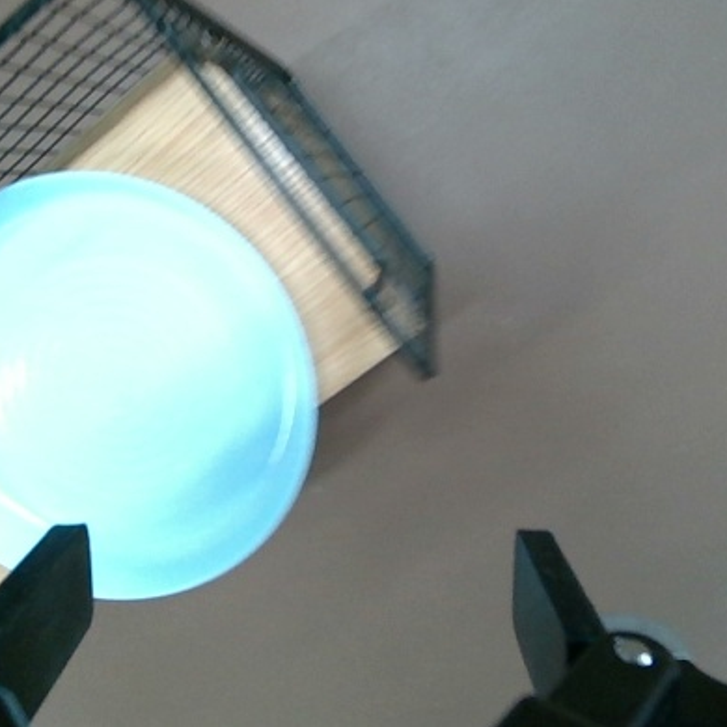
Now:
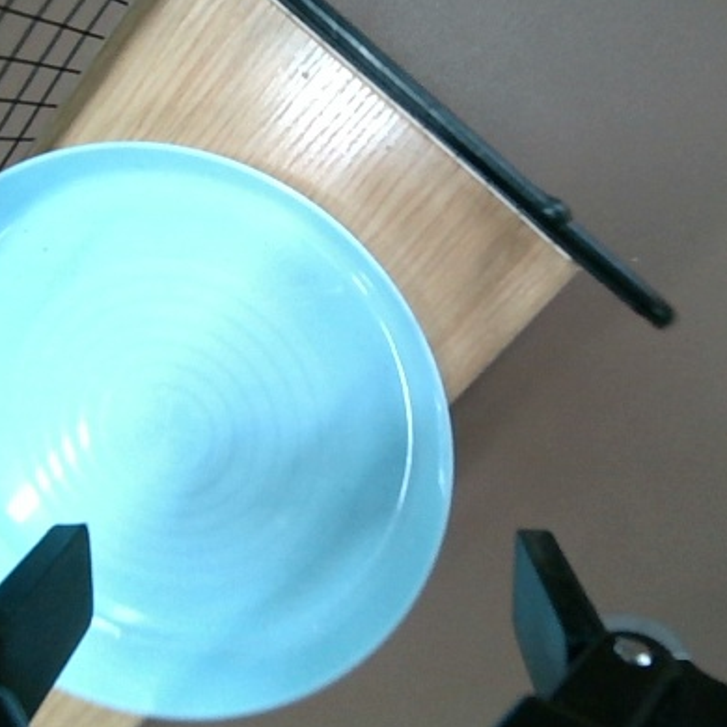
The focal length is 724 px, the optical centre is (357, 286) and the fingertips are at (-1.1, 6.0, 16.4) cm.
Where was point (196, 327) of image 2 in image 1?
[146, 311]
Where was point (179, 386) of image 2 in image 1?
[124, 350]
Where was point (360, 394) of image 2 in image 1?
[258, 384]
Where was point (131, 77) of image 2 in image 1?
[139, 125]
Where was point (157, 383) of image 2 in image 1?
[110, 344]
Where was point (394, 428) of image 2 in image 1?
[278, 412]
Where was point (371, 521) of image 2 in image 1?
[249, 476]
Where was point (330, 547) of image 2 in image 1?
[218, 489]
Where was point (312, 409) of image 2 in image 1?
[222, 387]
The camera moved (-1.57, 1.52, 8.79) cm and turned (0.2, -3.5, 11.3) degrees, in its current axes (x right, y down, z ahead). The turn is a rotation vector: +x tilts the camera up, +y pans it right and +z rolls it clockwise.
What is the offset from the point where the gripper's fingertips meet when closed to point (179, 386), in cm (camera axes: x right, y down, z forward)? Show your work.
In image 1: (124, 350)
Lens distortion: small
Without the rotation = (124, 350) rotated by (-0.2, 3.5, -11.3) degrees = (188, 391)
Disparity in x = 188 − 179 = 9 px, too small to triangulate
Depth by eye ≈ 23.1 cm
Right of the camera = (x − centre x) × depth / focal length = (179 − 357) × 23.1 / 724 = -5.7 cm
Down from the camera = (y − centre y) × depth / focal length = (386 − 286) × 23.1 / 724 = 3.2 cm
Offset = (right, down, depth) − fingertips = (-5.7, 3.2, 23.1) − (-1.1, 6.0, 16.4) = (-4.6, -2.8, 6.7) cm
Would the fingertips close on that exact spot? no
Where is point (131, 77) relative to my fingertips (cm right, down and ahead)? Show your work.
In image 1: (139, 125)
Lens distortion: small
Without the rotation = (139, 125) rotated by (-0.2, 3.5, -11.3) degrees = (160, 171)
Disparity in y = 171 − 77 = 94 px
Pixels from centre = 171 − 286 = -115 px
Depth = (focal length × move down − pixels from centre × move ahead) / disparity = (724 × 1.52 − (-115) × 8.79) / 94 = (1100.48 − (-1010.85)) / 94 = 2111.33 / 94 = 22.5 cm
Right of the camera = (x − centre x) × depth / focal length = (131 − 357) × 22.5 / 724 = -7.0 cm
Down from the camera = (y − centre y) × depth / focal length = (77 − 286) × 22.5 / 724 = -6.5 cm
Offset = (right, down, depth) − fingertips = (-7.0, -6.5, 22.5) − (-1.1, 6.0, 16.4) = (-5.9, -12.5, 6.1) cm
Would the fingertips close on that exact spot? no
